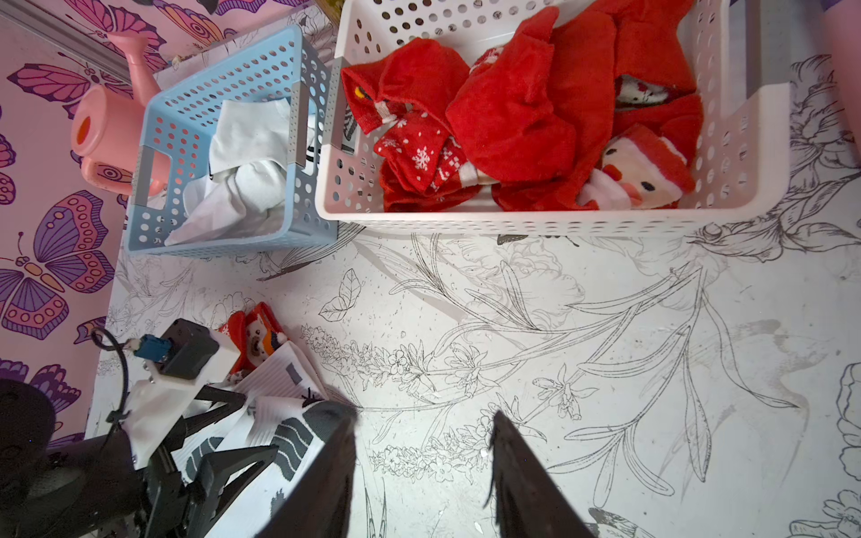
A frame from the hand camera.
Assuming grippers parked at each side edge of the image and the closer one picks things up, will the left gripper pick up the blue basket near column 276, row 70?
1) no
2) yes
2

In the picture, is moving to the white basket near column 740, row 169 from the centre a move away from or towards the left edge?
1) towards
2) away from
2

